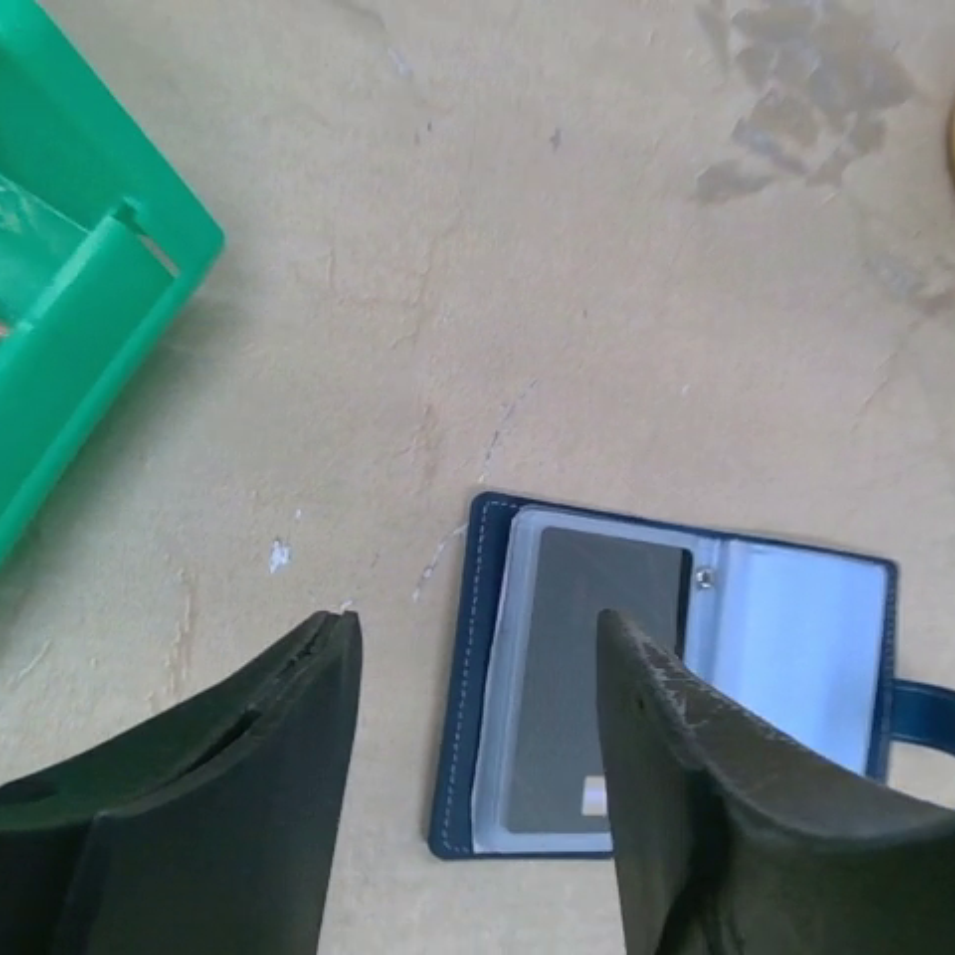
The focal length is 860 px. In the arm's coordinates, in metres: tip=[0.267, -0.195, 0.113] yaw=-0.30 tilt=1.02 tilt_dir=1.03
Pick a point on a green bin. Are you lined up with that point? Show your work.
Green bin: pixel (24, 203)
Where the gripper would land if it went straight down: (364, 621)
Offset right in the picture ≈ -0.091 m
Offset up in the picture ≈ 0.104 m
Picture right, in the arm's axes = (cos(yaw), sin(yaw)) = (cos(-0.30), sin(-0.30)) = (0.955, -0.296)
Picture up, in the arm's axes = (-sin(yaw), cos(yaw)) = (0.296, 0.955)
Move = offset right × picture right + offset up × picture up = -0.091 × (0.955, -0.296) + 0.104 × (0.296, 0.955) = (-0.056, 0.126) m
Target = tip + move = (0.267, -0.195) + (-0.056, 0.126) = (0.211, -0.069) m
Distance to move = √((-0.056)² + 0.126²) = 0.138 m
Lined up (within 0.02 m)? 0.138 ≥ 0.02, so no
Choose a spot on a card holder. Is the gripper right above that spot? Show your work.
Card holder: pixel (772, 607)
Where the gripper would land if it went straight down: (364, 621)
Offset right in the picture ≈ 0.128 m
Offset up in the picture ≈ 0.004 m
Picture right, in the arm's axes = (cos(yaw), sin(yaw)) = (cos(-0.30), sin(-0.30)) = (0.955, -0.296)
Picture up, in the arm's axes = (-sin(yaw), cos(yaw)) = (0.296, 0.955)
Move = offset right × picture right + offset up × picture up = 0.128 × (0.955, -0.296) + 0.004 × (0.296, 0.955) = (0.123, -0.034) m
Target = tip + move = (0.267, -0.195) + (0.123, -0.034) = (0.390, -0.229) m
Distance to move = √(0.123² + (-0.034)²) = 0.128 m
Lined up (within 0.02 m)? 0.128 ≥ 0.02, so no
